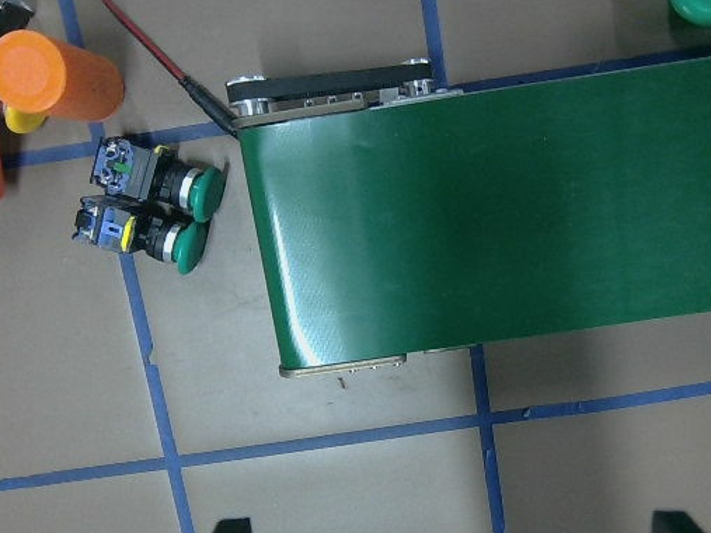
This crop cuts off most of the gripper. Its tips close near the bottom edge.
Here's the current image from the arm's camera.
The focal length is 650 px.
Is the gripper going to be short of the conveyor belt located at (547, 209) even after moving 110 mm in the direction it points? yes
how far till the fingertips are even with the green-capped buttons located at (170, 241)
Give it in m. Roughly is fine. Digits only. 0.28
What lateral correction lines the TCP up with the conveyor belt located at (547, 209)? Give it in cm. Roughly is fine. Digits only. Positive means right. +8
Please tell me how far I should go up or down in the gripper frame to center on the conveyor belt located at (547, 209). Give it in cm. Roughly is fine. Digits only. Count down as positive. -8
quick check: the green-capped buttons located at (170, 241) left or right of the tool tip left
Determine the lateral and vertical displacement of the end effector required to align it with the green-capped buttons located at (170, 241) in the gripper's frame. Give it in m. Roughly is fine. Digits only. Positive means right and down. (-0.16, -0.06)
